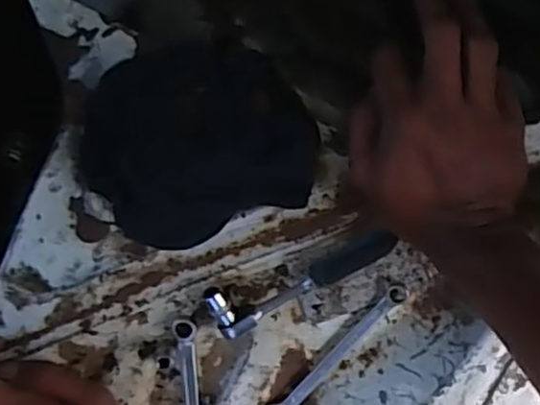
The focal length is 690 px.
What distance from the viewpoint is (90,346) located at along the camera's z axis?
474mm

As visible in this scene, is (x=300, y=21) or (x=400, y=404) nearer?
(x=400, y=404)

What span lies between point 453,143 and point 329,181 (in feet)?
0.299

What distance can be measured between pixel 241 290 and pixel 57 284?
0.122 m

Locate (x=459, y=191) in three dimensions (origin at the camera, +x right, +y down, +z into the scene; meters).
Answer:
(0.117, -0.007, 0.422)

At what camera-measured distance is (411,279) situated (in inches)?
18.80

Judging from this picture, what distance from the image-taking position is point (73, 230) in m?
0.456

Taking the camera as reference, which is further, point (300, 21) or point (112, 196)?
point (300, 21)

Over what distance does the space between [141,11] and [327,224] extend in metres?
0.204

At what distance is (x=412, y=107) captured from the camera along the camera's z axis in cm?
40.9

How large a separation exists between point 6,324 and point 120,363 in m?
0.079

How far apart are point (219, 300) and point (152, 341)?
63mm

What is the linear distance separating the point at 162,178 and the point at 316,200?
10.4 cm

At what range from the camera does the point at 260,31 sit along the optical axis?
1.621 feet

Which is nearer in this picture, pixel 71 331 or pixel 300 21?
pixel 71 331

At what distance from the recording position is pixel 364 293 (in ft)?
1.568

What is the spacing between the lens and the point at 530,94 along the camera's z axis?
22.99 inches

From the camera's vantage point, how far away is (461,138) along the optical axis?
0.409 metres

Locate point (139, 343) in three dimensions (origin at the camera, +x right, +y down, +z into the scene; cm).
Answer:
(-9.1, 9.8, 48.3)

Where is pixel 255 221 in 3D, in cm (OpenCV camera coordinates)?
(-1.0, 1.3, 46.8)

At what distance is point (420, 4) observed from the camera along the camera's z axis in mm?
407
